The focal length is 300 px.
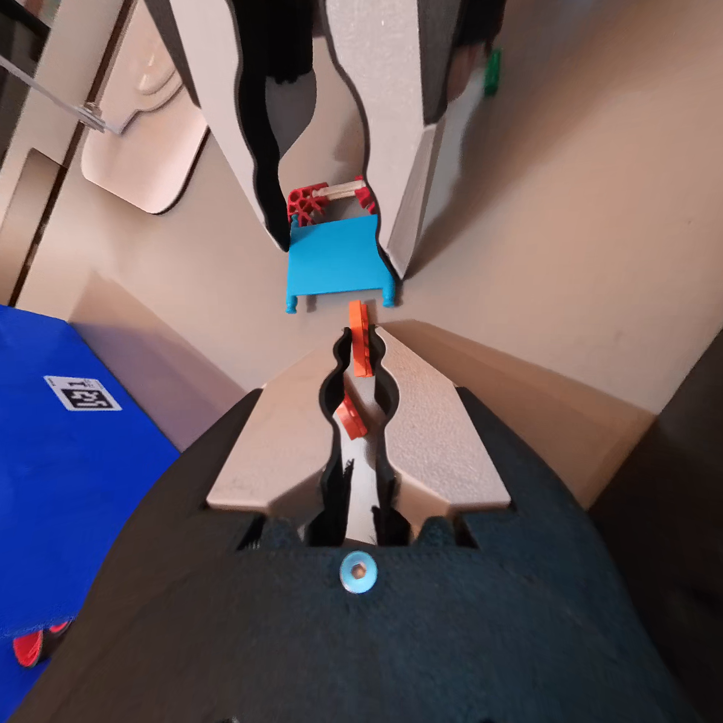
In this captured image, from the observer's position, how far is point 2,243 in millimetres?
362

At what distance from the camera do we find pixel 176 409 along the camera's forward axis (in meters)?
0.208

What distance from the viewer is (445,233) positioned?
0.144 metres

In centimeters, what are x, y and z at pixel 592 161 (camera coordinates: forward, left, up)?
(12.2, -9.3, 8.0)

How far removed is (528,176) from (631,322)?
7.4 cm

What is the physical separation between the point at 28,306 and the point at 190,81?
35.5 cm

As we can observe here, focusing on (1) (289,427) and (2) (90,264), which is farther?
(2) (90,264)

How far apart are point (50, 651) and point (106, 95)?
45.1cm

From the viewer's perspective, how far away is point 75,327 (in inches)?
10.78

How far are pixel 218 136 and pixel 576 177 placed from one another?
14.6cm

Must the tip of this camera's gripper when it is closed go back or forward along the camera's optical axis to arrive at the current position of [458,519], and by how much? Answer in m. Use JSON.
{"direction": "back", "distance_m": 0.091}

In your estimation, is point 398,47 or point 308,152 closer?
point 398,47

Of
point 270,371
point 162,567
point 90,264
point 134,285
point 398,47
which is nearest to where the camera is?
point 162,567

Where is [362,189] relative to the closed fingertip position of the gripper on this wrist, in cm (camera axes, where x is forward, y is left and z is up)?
(0.5, 0.0, 7.3)

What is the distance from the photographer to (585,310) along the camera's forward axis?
0.118 meters

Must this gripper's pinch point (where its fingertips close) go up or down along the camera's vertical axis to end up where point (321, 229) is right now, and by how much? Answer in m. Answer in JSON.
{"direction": "up", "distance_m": 0.054}

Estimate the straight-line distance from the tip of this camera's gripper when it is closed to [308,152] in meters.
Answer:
0.119

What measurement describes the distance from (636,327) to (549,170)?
0.073m

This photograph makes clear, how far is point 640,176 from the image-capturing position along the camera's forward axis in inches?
4.51

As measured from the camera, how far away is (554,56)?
0.131 m

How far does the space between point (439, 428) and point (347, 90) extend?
0.200 m

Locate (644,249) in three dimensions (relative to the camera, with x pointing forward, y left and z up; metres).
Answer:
(0.112, -0.105, 0.042)

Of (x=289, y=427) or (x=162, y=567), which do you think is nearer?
(x=162, y=567)

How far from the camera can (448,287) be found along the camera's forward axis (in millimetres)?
141

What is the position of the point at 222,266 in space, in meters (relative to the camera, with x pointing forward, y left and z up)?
(0.204, 0.093, 0.064)

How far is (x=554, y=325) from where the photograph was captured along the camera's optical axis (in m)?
0.122

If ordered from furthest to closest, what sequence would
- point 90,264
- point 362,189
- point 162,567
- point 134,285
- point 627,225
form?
point 90,264 → point 134,285 → point 362,189 → point 627,225 → point 162,567
